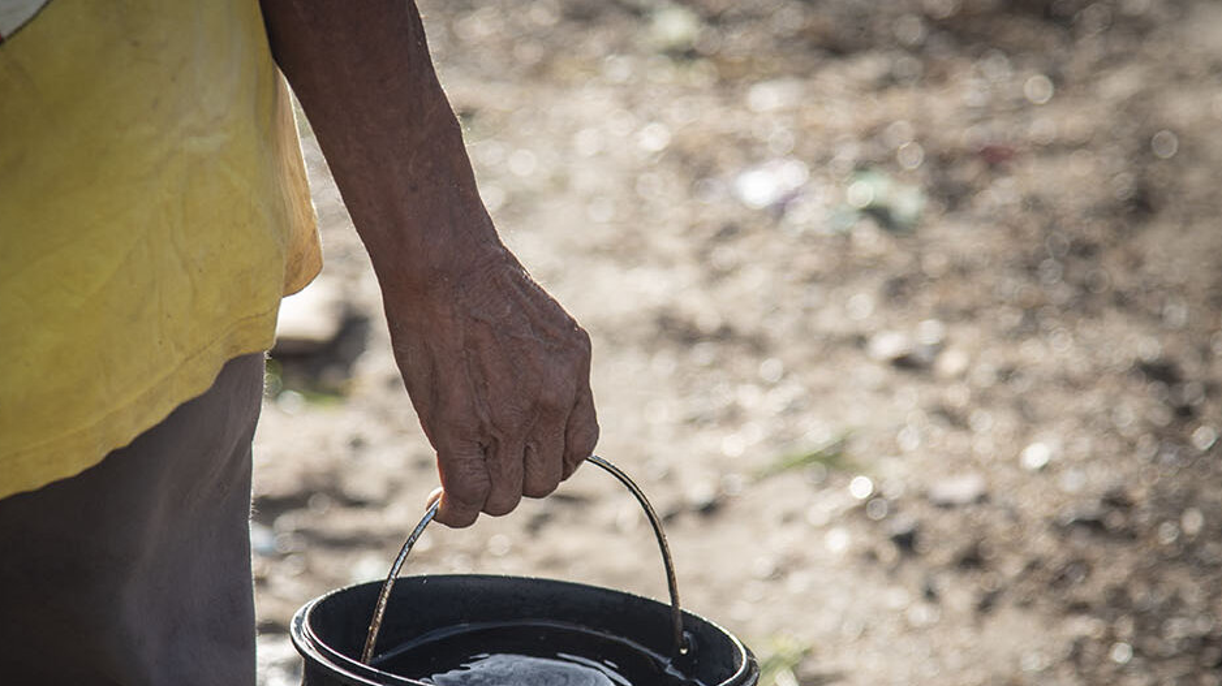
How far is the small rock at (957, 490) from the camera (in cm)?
337.1
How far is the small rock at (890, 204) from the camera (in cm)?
473.0
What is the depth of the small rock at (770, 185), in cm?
491.4
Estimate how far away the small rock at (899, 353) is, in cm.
398.4
